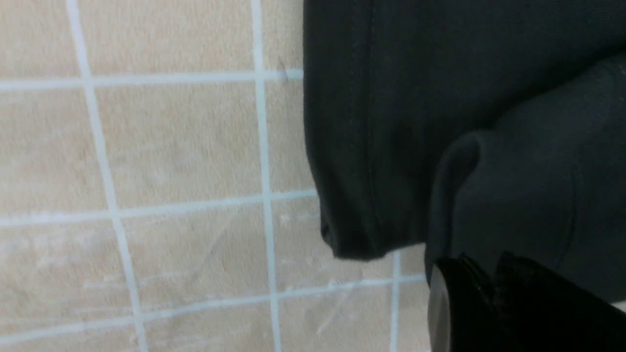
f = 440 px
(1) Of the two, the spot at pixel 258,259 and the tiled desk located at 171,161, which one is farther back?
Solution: The spot at pixel 258,259
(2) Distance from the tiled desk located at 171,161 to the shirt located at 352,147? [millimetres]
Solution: 60 mm
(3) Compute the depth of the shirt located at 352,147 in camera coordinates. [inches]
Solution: 6.0 in
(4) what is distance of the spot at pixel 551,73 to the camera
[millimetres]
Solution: 162 mm
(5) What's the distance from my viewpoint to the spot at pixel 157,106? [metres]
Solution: 0.136 m
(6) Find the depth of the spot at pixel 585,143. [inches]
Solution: 6.5 in
